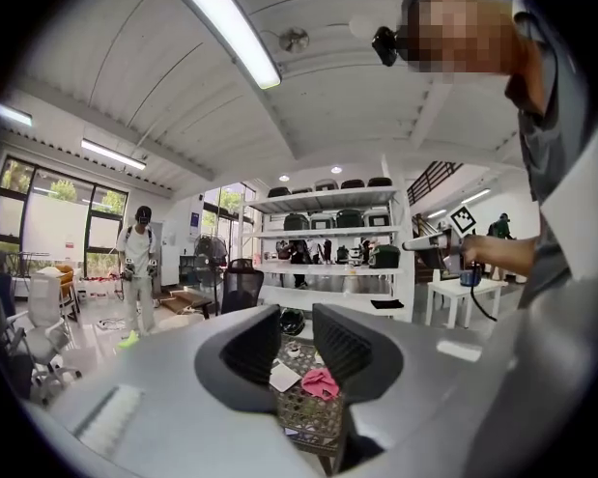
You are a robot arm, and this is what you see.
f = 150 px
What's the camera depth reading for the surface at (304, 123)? ~1.63 metres.
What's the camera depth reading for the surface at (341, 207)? ~2.01 metres.
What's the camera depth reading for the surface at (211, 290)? ~3.34 metres.
